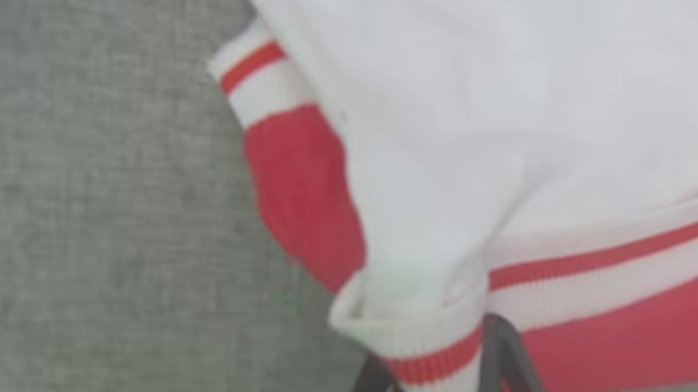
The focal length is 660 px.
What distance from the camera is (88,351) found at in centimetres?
14.2

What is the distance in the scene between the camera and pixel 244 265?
0.478 feet

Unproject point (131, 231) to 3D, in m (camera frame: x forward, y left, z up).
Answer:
(0.144, 0.043, -0.008)

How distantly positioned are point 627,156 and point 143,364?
11.2 centimetres

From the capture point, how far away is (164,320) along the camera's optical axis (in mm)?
143

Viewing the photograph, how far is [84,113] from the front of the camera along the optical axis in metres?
0.145

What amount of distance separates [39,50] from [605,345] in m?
0.135

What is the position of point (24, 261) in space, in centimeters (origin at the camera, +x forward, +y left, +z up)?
(14.1, 6.3, -1.3)

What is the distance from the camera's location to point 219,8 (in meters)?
0.152

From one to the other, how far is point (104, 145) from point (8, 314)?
3.8 cm

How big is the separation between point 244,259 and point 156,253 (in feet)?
0.056

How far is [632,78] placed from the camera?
144mm

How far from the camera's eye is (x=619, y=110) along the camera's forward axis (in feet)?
0.464

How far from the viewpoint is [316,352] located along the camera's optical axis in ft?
0.478

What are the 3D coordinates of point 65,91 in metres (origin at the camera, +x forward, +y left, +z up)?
(0.145, 0.055, 0.020)

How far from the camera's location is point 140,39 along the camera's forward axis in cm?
14.8
